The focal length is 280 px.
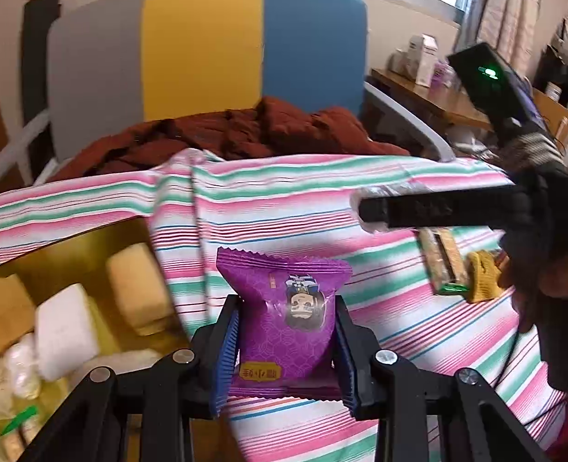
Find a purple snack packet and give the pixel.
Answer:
[283,320]

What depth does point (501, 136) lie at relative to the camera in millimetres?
114

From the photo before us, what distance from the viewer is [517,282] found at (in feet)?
0.43

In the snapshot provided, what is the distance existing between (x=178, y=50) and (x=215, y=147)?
34.5 centimetres

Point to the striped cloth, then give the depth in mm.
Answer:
(336,191), 393 mm

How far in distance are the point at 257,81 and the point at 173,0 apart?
0.39 m

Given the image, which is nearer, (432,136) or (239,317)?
(239,317)

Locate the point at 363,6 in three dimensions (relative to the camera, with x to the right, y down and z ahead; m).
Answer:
(0.280, -0.788, 0.738)

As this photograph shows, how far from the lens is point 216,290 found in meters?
0.25

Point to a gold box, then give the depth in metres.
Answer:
(59, 246), 0.214 metres

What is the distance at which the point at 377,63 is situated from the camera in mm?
1115

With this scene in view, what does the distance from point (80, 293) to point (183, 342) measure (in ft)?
0.35

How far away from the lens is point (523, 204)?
0.10 metres

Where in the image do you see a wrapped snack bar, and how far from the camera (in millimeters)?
(445, 262), 294 millimeters

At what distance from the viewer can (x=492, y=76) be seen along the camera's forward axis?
0.11 m

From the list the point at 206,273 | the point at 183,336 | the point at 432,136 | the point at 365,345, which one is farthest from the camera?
the point at 432,136

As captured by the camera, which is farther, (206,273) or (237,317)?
(206,273)

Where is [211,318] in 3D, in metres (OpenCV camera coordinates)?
(-0.061, 0.074, 0.228)

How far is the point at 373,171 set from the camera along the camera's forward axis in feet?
1.44

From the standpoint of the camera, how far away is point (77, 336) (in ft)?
0.53

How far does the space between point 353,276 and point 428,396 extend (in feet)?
0.75
